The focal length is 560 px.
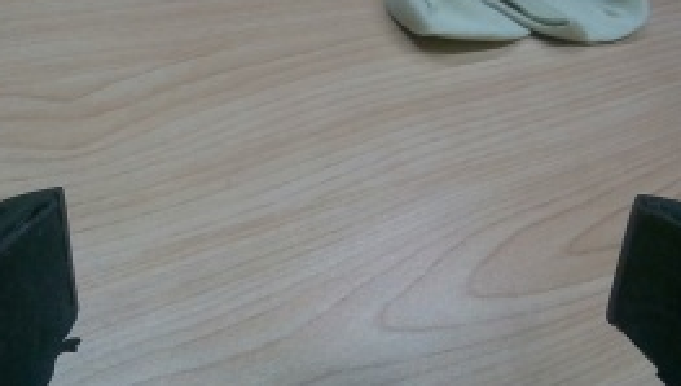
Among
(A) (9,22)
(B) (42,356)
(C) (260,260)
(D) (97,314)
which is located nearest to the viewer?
(B) (42,356)

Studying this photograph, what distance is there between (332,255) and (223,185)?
1.60 inches

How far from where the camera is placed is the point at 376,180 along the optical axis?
0.183 metres

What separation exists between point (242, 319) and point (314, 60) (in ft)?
0.413

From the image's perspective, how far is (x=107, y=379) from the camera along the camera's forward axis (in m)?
0.121

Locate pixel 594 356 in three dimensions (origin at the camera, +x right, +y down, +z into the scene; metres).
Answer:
(0.064, 0.042, 0.149)

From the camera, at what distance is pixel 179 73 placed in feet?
0.681

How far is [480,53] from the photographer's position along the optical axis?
0.255 meters

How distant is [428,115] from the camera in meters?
0.214

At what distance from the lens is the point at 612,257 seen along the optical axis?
0.579ft

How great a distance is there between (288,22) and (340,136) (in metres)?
0.080

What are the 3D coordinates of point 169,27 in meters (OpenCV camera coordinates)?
(-0.072, -0.070, 0.230)

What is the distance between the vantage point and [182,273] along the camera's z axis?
0.145 metres

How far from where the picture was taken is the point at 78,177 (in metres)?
0.162

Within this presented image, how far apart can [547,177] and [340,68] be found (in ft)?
0.291

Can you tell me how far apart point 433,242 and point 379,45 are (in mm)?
111

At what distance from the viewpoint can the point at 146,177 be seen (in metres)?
0.166

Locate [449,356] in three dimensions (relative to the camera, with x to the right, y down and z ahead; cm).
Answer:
(2.6, 4.0, 14.2)

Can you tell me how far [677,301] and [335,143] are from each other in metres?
0.124

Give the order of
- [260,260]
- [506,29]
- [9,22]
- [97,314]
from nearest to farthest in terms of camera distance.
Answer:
[97,314] → [260,260] → [9,22] → [506,29]

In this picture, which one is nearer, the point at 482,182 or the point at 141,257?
the point at 141,257

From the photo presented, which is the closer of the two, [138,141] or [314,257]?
[314,257]

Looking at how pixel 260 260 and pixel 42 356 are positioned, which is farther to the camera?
pixel 260 260
